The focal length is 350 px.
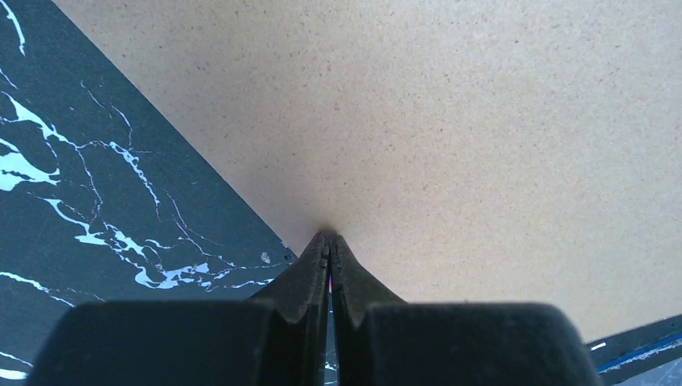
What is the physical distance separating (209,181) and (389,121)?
2.67 inches

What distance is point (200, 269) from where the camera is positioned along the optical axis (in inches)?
5.96

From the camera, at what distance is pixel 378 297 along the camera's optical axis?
0.265 ft

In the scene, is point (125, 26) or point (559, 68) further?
point (559, 68)

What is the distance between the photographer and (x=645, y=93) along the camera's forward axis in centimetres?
13.2

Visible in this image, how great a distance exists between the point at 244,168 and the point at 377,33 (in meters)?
0.063

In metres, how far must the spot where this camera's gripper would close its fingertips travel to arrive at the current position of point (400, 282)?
0.053

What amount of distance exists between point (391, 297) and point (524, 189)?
102 mm

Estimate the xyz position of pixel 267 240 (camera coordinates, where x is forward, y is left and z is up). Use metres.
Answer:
(0.149, 0.029, -0.019)

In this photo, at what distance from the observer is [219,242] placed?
144 mm

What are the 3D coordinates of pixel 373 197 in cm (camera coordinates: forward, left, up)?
(14.0, -1.6, 0.0)

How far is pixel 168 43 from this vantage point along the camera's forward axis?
0.096m

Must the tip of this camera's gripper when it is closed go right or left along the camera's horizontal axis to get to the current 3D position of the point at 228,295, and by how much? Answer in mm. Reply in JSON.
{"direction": "left", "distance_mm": 48}

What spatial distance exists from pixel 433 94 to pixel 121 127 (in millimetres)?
102

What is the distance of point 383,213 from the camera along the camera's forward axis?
14.6cm

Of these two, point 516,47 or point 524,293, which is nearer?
point 516,47

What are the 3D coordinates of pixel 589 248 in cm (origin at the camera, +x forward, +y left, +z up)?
(18.6, -13.8, -2.8)

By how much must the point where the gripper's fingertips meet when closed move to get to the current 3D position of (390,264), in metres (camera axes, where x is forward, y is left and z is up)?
(0.018, -0.029, -0.015)

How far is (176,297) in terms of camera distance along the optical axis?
160 millimetres

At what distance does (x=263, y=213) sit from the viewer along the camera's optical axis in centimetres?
13.8

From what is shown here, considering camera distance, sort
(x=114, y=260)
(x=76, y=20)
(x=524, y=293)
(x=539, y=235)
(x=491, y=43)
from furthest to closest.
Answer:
(x=524, y=293), (x=539, y=235), (x=114, y=260), (x=491, y=43), (x=76, y=20)

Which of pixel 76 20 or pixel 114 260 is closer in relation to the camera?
pixel 76 20

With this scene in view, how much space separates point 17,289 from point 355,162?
0.146 m

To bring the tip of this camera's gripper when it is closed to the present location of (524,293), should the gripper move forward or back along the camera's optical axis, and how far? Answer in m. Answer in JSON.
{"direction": "forward", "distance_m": 0.055}

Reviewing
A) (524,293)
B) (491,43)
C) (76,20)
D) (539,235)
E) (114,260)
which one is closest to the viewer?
(76,20)

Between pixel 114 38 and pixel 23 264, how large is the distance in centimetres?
10.0

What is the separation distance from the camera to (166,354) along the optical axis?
0.030 metres
